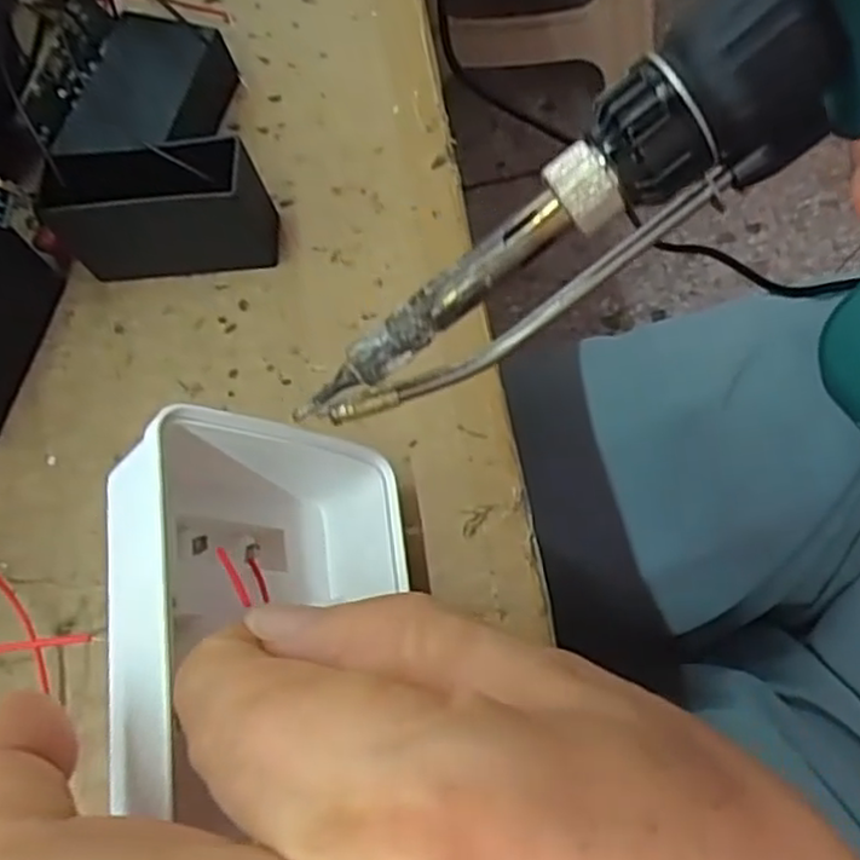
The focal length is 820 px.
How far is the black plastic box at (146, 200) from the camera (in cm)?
20.5
